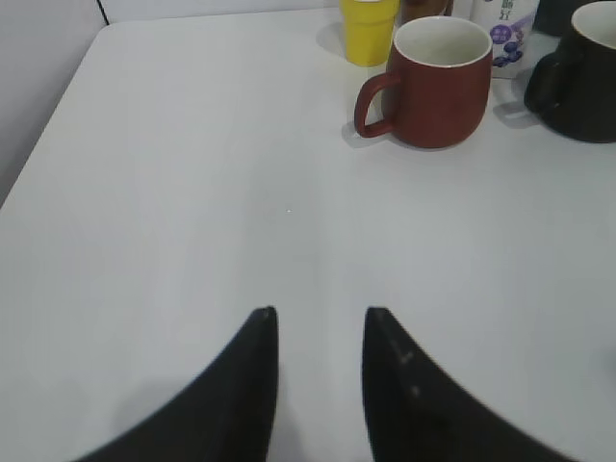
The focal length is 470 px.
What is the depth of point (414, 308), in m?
0.311
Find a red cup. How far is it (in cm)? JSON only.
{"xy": [438, 81], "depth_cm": 36.4}
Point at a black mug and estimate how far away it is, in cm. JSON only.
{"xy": [582, 78], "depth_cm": 37.9}
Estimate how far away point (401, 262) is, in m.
0.336
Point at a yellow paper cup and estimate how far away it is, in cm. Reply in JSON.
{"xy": [368, 29], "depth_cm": 47.5}
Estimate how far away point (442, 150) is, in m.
0.412
